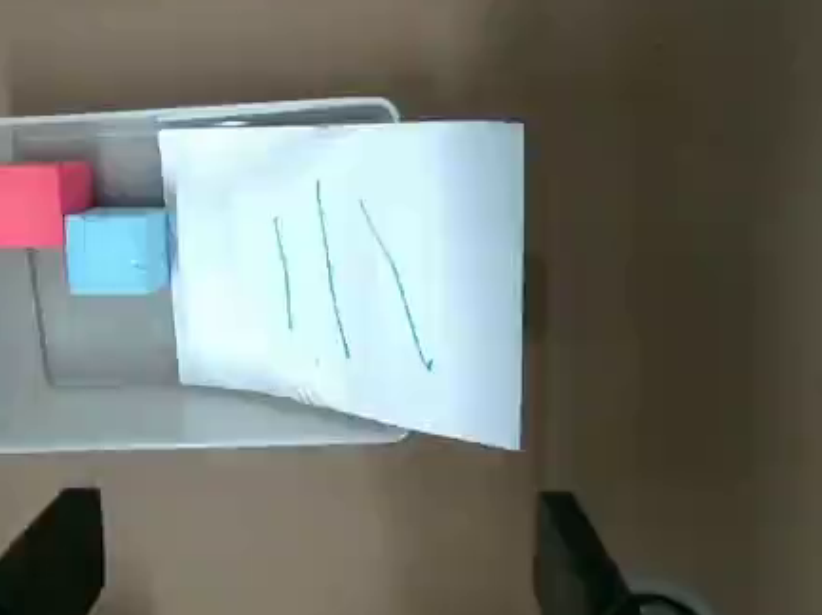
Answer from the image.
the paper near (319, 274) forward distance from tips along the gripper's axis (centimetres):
39.4
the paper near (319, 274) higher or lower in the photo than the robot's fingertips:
higher
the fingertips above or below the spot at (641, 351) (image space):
below
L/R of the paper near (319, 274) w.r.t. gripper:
left
